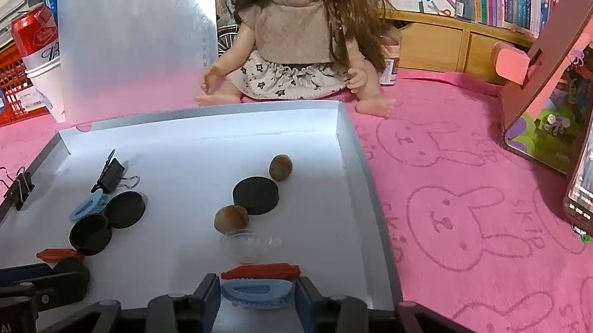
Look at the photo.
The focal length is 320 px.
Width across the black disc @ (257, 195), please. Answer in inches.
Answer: Approx. 1.3 in
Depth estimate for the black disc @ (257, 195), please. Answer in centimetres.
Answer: Approx. 22.6 cm
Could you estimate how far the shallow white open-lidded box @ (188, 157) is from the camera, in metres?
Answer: Approx. 0.273 m
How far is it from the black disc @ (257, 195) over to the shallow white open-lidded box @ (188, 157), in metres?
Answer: Approx. 0.084 m
